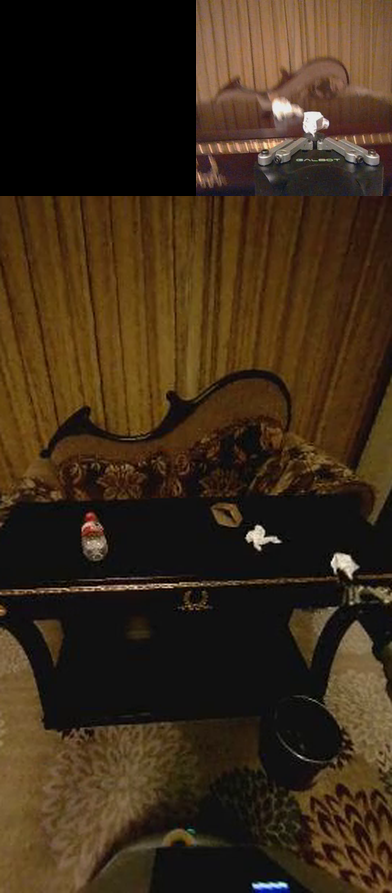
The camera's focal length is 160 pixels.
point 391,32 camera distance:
2.4 m.
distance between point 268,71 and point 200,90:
1.1 m.
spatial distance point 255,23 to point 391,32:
2.1 m.
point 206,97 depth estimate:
2.6 m.
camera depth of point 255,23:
2.4 m.
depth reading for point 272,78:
2.5 m.
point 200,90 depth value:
2.6 m.
